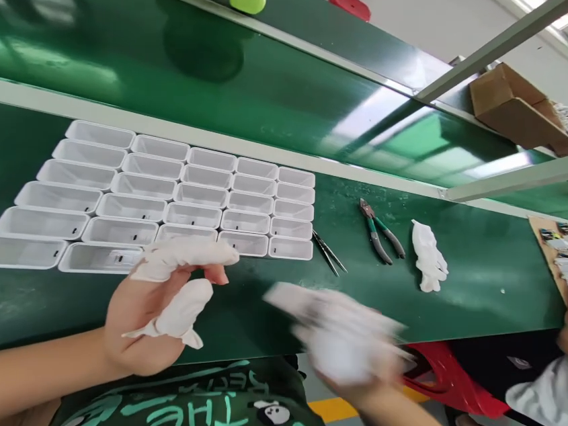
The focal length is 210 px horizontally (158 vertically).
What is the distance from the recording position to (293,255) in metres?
0.298

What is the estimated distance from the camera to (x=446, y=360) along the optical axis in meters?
0.814

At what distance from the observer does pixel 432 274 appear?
38.7cm

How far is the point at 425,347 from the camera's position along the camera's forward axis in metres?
0.827

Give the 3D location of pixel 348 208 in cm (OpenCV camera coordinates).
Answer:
(11.3, -1.1, 38.1)

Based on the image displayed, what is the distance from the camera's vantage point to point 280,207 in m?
0.336

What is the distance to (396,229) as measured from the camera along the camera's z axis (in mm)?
415

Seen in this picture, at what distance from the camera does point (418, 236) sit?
41.3 cm

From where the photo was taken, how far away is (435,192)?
51.2 centimetres

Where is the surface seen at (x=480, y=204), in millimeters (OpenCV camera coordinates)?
(525, -32, 600)

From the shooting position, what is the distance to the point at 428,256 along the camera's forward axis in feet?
1.293
